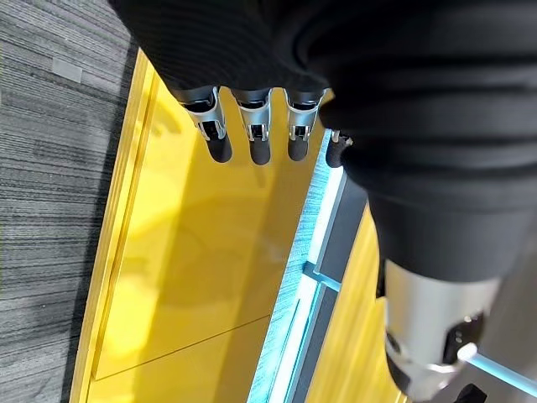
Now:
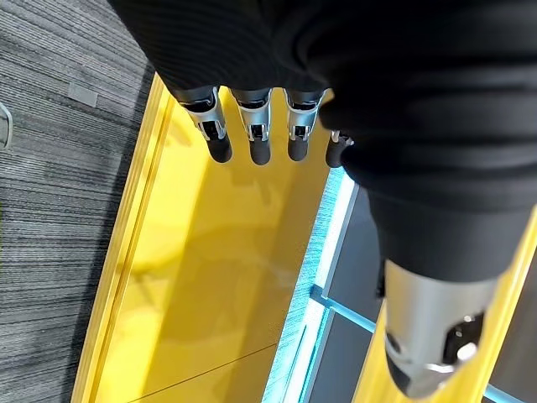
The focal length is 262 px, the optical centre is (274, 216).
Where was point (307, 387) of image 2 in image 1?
[300, 357]
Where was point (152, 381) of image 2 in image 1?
[151, 349]
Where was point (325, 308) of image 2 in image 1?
[317, 283]
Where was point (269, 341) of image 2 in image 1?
[263, 312]
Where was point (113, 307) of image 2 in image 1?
[110, 280]
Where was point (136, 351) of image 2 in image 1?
[135, 321]
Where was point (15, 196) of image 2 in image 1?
[6, 174]
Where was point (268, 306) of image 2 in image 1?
[261, 279]
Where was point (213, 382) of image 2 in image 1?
[210, 350]
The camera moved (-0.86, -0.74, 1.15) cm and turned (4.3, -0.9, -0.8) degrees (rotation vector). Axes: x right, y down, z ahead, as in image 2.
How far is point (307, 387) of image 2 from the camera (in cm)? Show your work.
In image 1: (300, 357)
Lens distortion: small
Corrected for the turn = (300, 357) rotated by (-4.3, 0.9, 0.8) degrees = (303, 384)
Parallax in x = 303 - 307 = -4 px, too small to triangulate
Depth by eye: about 90.9 cm
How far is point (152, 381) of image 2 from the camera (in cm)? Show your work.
In image 1: (151, 349)
Lens distortion: small
Corrected for the turn = (151, 349) rotated by (-4.3, 0.9, 0.8) degrees = (149, 372)
Parallax in y = 372 - 381 = -9 px, too small to triangulate
Depth by eye: about 37.3 cm
